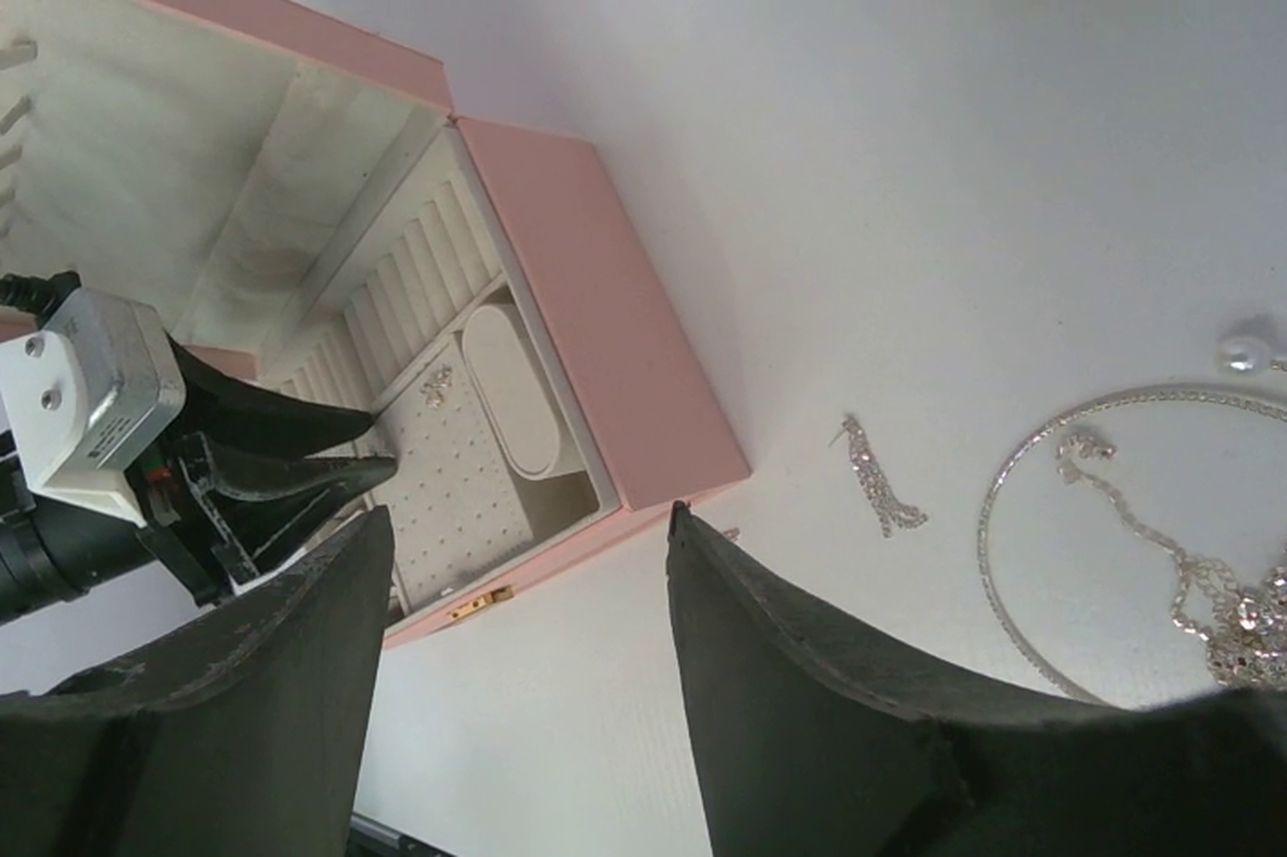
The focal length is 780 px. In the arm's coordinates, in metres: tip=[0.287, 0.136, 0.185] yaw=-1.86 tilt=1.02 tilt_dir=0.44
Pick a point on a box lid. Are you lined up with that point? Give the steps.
Box lid: at (147, 140)
Spot straight below the gripper: (910, 411)
Offset right in the picture: about -0.236 m
Offset up in the picture: about 0.099 m
Picture right, in the arm's axes = (cos(yaw), sin(yaw)) = (cos(-1.86), sin(-1.86)) = (-0.285, -0.958)
Picture up, in the arm's axes = (-sin(yaw), cos(yaw)) = (0.958, -0.285)
Move = offset right * picture right + offset up * picture up = -0.236 * (-0.285, -0.958) + 0.099 * (0.958, -0.285) = (0.162, 0.198) m
Goal = tip + move = (0.287, 0.136) + (0.162, 0.198) = (0.449, 0.334) m
Distance to move = sqrt(0.162^2 + 0.198^2) = 0.256 m
Lined up (within 0.02 m)? 0.256 >= 0.02, so no
